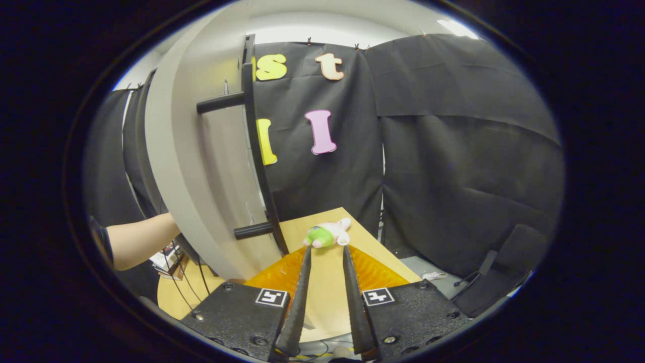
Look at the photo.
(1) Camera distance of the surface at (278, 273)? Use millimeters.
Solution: 96 mm
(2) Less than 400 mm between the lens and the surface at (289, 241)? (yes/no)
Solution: no
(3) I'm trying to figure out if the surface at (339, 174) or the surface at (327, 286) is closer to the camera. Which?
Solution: the surface at (327, 286)
